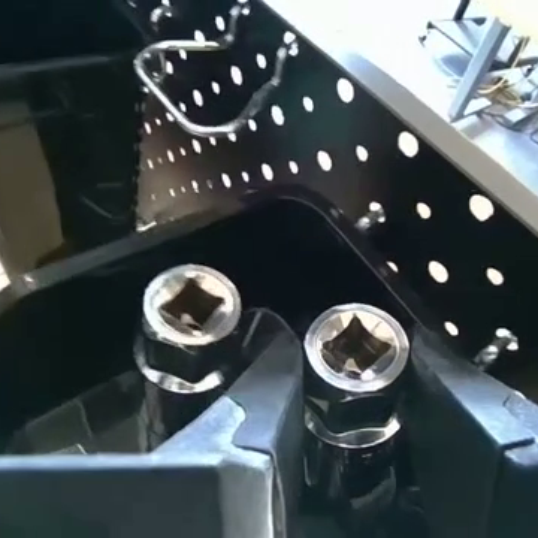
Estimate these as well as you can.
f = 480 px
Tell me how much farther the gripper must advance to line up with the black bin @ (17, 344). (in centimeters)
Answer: 0.5 centimeters.
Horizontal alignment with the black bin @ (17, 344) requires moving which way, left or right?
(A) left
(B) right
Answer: (A) left
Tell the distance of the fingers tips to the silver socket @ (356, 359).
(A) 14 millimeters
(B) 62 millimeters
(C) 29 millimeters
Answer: (A) 14 millimeters
